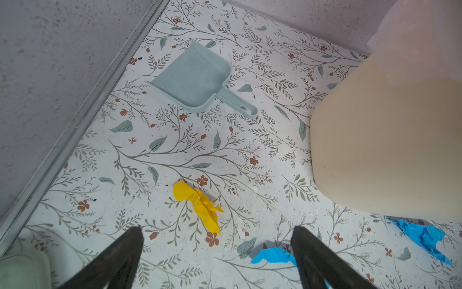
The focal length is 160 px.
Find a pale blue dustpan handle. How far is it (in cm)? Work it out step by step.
Location: (225, 94)
Edges: (218, 91), (256, 115)
Apparent size = √((256 - 218)² + (115 - 91)²) = 45 px
True size ≈ 8.0 cm
Distance from the camera = focal length × true size / apparent size = 160 × 8.0 / 45 = 28.4 cm
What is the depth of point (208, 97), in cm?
29.8
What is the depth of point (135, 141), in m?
0.257
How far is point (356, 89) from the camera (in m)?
0.201
